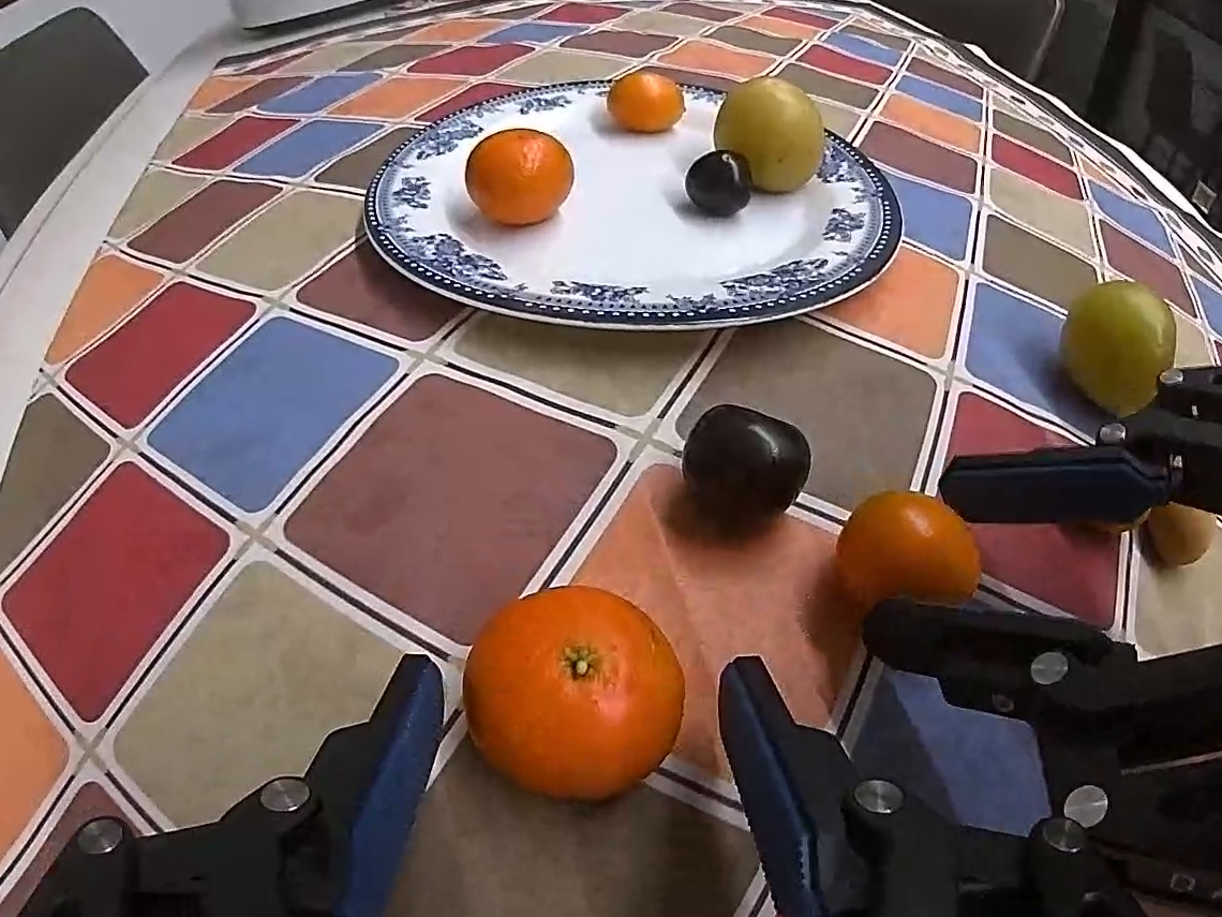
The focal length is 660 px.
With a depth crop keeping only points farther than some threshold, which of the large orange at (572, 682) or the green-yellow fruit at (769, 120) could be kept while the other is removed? the green-yellow fruit
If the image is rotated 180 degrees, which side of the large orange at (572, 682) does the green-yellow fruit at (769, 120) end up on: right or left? left
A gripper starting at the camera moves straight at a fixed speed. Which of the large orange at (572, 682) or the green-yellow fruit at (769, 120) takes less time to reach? the large orange
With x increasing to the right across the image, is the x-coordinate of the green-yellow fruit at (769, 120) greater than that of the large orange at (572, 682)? yes
